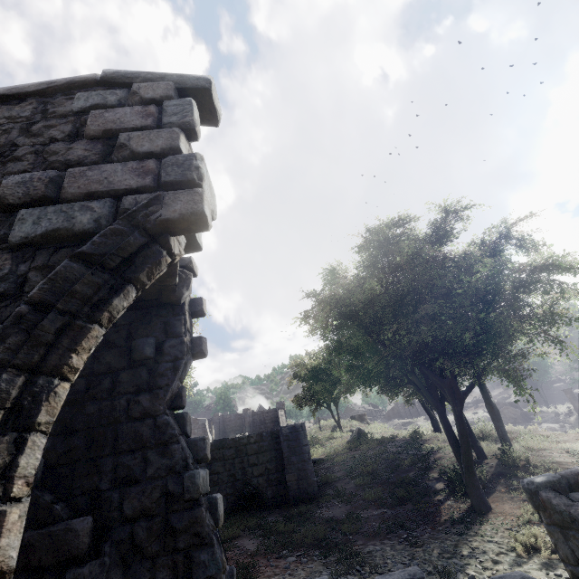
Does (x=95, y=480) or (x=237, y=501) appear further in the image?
(x=237, y=501)

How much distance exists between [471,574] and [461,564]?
63cm

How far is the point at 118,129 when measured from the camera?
8.71 ft

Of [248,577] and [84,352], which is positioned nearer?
[84,352]

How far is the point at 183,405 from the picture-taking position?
4836 mm

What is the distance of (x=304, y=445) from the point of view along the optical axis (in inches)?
553

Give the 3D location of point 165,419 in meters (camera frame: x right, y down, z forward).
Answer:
(-1.90, 1.98, 4.42)

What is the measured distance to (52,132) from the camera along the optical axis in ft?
8.96

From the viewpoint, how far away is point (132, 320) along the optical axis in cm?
526

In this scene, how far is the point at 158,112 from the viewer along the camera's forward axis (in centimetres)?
285

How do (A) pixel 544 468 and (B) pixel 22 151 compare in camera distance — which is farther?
(A) pixel 544 468

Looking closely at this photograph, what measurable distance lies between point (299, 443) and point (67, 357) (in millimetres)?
14316

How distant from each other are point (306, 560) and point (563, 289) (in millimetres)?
9310

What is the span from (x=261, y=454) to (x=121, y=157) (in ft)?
48.7

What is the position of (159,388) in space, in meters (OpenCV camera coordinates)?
(-2.08, 1.59, 4.65)

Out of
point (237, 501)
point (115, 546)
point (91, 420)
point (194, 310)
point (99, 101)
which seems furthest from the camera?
point (237, 501)

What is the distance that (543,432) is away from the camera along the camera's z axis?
15039 mm

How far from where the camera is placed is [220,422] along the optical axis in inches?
1629

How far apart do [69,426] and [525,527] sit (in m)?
10.7

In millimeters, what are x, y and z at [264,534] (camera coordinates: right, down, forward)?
(-850, 8361, 9891)

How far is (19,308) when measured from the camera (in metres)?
1.70

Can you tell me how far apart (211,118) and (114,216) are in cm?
195

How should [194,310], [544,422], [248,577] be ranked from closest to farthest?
1. [194,310]
2. [248,577]
3. [544,422]
